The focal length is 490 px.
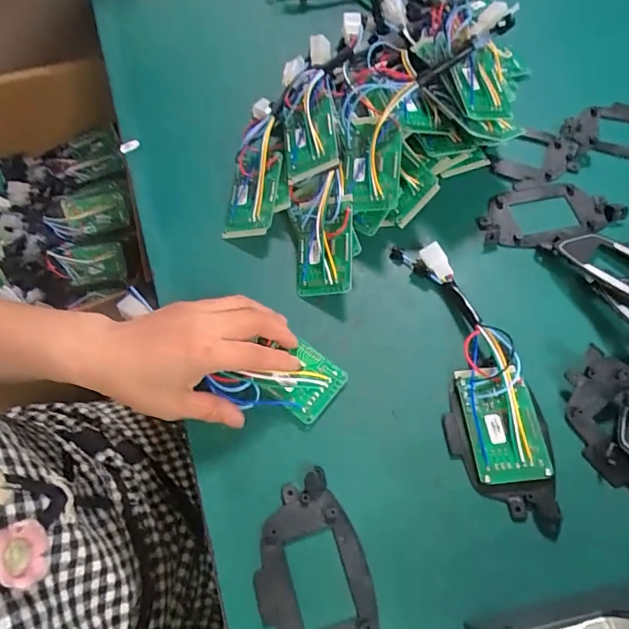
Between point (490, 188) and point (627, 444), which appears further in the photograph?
point (490, 188)

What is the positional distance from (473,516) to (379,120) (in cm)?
30.9

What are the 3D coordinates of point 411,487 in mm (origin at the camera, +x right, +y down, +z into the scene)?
(67, 120, 340)

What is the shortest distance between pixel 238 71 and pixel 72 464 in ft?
1.637

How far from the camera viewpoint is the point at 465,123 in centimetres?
39.7

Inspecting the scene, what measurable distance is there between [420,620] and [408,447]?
107 mm

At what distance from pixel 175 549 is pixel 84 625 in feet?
0.535

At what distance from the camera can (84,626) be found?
308mm

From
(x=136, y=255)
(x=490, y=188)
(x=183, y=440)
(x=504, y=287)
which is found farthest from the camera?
(x=136, y=255)

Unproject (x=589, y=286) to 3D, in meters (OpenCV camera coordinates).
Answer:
(0.223, -0.023, 0.397)

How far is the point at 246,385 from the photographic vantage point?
14.14 inches

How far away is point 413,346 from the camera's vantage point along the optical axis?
385 millimetres

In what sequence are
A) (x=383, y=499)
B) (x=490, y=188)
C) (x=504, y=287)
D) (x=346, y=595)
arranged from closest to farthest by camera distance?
(x=346, y=595) < (x=383, y=499) < (x=504, y=287) < (x=490, y=188)

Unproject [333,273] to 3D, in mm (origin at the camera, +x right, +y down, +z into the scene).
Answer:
(15, -33, 393)

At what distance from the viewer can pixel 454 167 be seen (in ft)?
1.469

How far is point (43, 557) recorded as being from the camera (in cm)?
28.1

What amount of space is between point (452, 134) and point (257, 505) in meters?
0.341

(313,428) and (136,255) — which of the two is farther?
(136,255)

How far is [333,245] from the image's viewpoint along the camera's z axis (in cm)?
39.7

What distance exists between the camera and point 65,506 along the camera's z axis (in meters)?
0.319

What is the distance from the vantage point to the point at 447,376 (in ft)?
1.215

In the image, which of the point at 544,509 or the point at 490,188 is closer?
the point at 544,509

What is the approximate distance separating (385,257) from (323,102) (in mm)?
153
